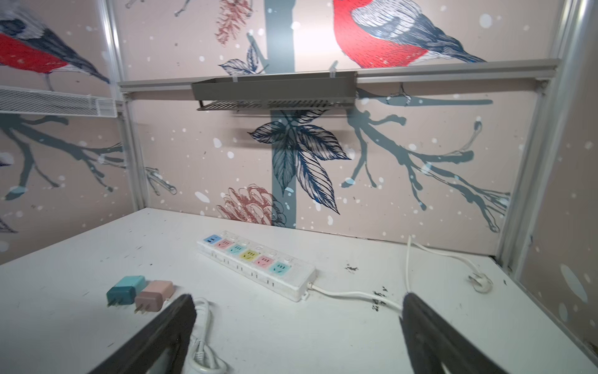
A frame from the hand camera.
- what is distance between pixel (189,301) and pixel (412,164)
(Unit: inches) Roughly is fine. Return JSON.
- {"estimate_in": 24}
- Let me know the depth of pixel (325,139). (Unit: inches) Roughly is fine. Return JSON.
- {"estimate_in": 25}
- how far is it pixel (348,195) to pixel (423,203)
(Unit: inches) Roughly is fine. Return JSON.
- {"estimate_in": 8}
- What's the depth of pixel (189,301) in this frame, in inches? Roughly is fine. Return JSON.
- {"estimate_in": 4}
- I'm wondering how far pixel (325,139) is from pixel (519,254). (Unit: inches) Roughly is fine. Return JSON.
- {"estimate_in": 22}
